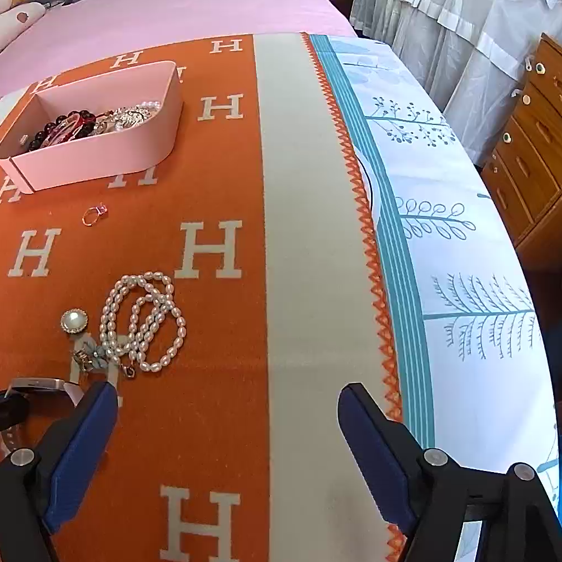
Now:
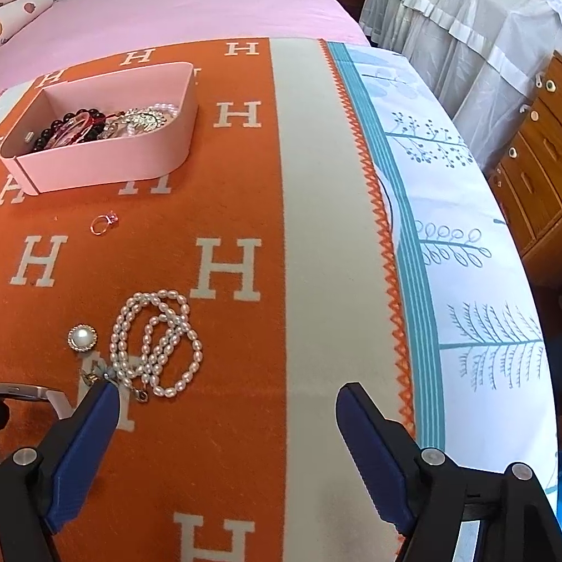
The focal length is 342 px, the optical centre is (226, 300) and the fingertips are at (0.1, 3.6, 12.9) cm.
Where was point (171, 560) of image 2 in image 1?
[159, 535]
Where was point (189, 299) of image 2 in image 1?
[174, 279]
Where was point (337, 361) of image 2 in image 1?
[318, 333]
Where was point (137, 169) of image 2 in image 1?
[125, 163]
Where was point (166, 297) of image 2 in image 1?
[152, 278]
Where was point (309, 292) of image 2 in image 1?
[289, 269]
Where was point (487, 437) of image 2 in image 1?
[478, 408]
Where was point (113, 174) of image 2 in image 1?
[102, 169]
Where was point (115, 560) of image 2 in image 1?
[105, 536]
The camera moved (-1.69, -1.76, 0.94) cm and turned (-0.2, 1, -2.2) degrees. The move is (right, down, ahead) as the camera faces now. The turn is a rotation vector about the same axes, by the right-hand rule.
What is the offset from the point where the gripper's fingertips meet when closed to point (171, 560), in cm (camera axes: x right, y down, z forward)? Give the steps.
In image 1: (159, 535)
Lens distortion: too large to triangulate
Depth by eye ≈ 17.2 cm
Right of the camera ≈ -3.5 cm
Down from the camera ≈ 16.9 cm
Offset = (right, down, depth) - fingertips = (-3.5, 16.9, 17.2) - (0.1, 3.6, 12.9) = (-3.6, 13.3, 4.3) cm
Between the fingers? no
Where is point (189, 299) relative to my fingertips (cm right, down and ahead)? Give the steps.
In image 1: (174, 279)
Lens distortion: small
Without the rotation = (174, 279) rotated by (0.2, -1, 2.2) degrees = (169, 276)
Disparity in y = 276 - 299 = -23 px
Pixels from centre = 276 - 300 = -24 px
Depth = (focal length * move down - pixels from centre * move ahead) / disparity = (342 * (-1.76) - (-24) * 0.94) / (-23) = (-601.92 - (-22.56)) / (-23) = -579.36 / (-23) = 25.2 cm
Right of the camera = (x - centre x) * depth / focal length = (189 - 226) * 25.2 / 342 = -2.7 cm
Down from the camera = (y - centre y) * depth / focal length = (299 - 300) * 25.2 / 342 = -0.1 cm
Offset = (right, down, depth) - fingertips = (-2.7, -0.1, 25.2) - (0.1, 3.6, 12.9) = (-2.8, -3.7, 12.3) cm
Between the fingers? no
